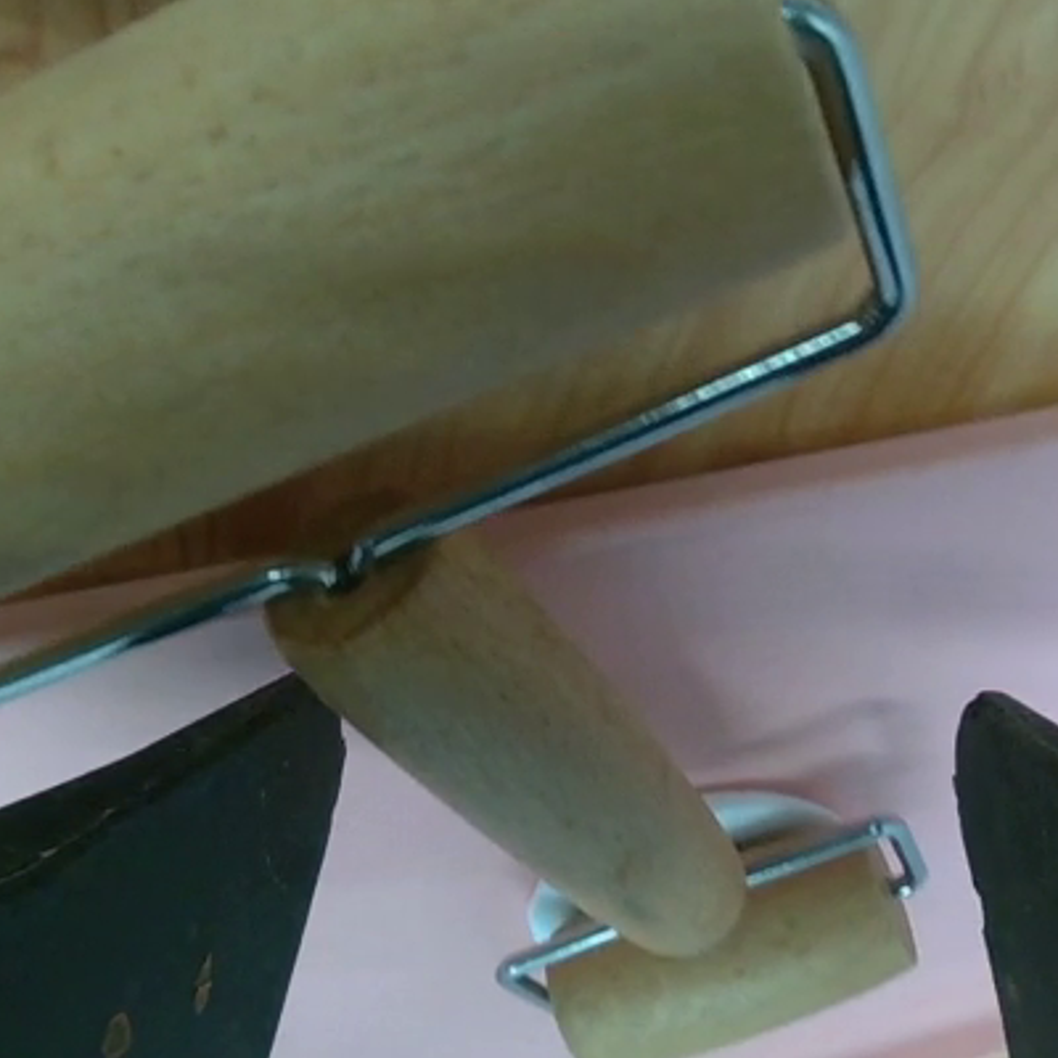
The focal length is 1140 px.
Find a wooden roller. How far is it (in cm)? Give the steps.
Pixel: (413, 160)
Edge pixels: (52, 69), (231, 496)
Span in pixels = sqrt((231 - 52)**2 + (496 - 69)**2) = 463 px
Real span ~ 2.9 cm
Distance from the camera = focal length * real span / span in pixels = 1140 * 2.9 / 463 = 7.1 cm
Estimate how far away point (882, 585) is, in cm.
16.8
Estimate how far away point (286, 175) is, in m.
0.066
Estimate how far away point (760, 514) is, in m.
0.152
